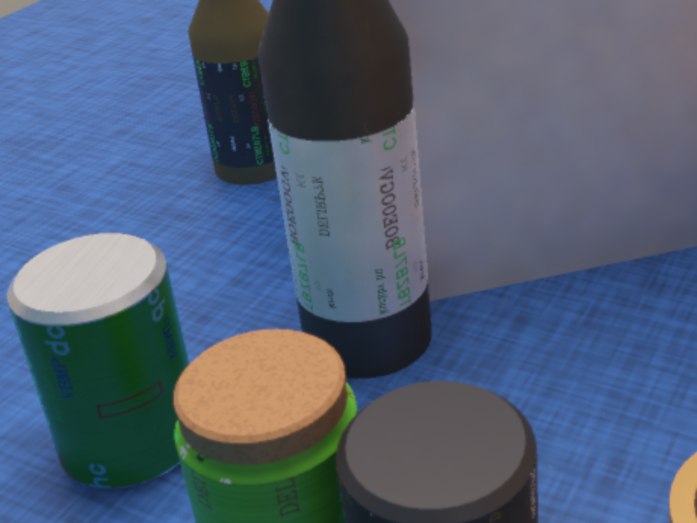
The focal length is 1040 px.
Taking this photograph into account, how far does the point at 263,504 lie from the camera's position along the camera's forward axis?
403 millimetres

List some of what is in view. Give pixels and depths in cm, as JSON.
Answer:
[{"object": "can", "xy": [442, 516], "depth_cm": 35.6}, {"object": "jar", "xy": [269, 479], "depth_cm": 39.7}, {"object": "bottle", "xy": [342, 117], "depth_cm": 49.9}]

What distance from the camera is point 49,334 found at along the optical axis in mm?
484

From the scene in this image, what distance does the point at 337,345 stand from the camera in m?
0.580

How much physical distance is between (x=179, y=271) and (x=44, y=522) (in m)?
0.215

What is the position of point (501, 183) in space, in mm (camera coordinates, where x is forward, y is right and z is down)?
(607, 90, -46)

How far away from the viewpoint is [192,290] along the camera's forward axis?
68.1 centimetres

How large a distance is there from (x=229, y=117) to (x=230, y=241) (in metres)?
0.098

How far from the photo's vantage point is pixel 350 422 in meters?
0.402

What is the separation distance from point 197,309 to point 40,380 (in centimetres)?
16.5

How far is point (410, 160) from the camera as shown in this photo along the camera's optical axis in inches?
21.06

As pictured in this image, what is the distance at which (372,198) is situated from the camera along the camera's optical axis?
52.6 cm

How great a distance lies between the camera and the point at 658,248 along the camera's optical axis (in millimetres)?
655

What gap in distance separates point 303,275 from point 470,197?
0.114m

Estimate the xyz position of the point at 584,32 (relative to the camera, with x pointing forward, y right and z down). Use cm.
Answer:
(56.5, 13.2, -12.8)
